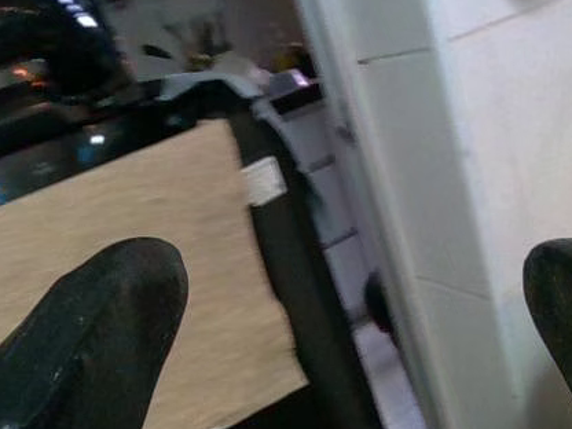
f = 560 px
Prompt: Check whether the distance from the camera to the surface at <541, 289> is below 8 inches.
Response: Yes.

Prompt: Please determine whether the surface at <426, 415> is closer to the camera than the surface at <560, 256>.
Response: No.

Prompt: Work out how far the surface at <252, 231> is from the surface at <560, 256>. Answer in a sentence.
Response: My estimate is 18.7 inches.

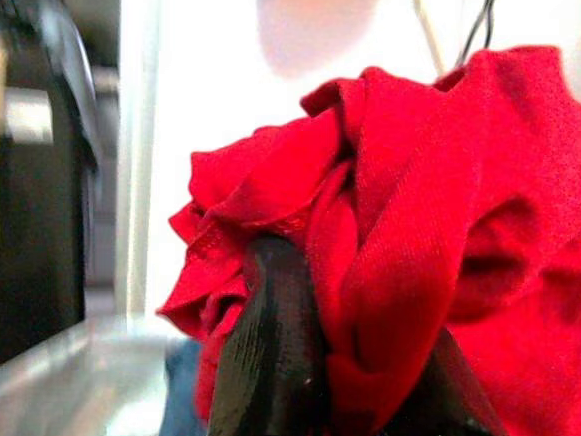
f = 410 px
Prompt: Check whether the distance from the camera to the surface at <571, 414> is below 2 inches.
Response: No.

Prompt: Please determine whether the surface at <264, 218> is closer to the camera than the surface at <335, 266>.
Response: No.

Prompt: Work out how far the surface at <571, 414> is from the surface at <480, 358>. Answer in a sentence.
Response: My estimate is 0.8 inches.

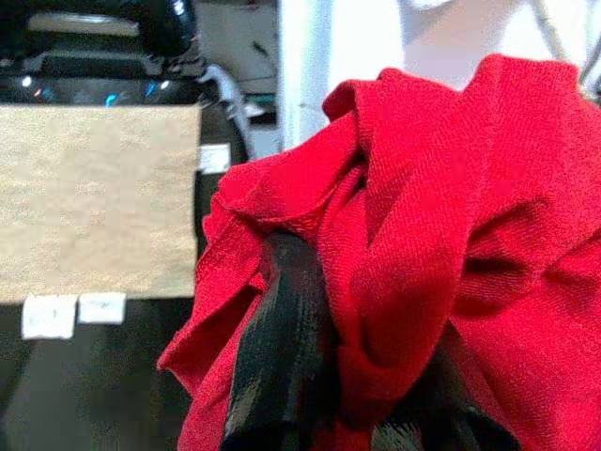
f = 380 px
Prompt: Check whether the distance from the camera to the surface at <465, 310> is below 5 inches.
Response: Yes.

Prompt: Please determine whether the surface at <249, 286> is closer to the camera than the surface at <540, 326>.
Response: No.

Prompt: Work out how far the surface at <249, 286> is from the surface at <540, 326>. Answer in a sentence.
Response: My estimate is 2.8 inches.

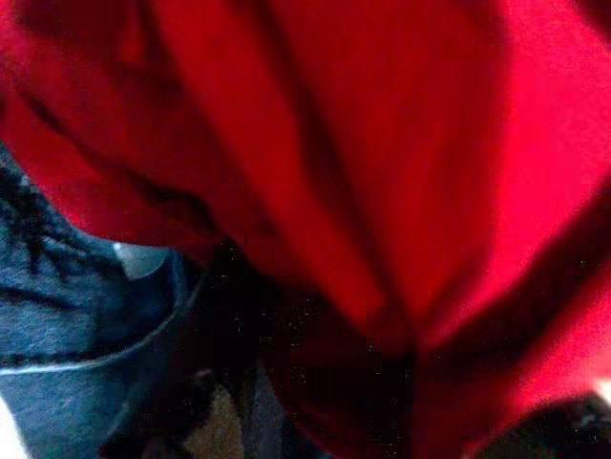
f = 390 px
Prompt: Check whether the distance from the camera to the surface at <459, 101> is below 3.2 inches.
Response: Yes.

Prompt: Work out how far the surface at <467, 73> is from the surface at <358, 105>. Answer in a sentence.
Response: My estimate is 0.7 inches.

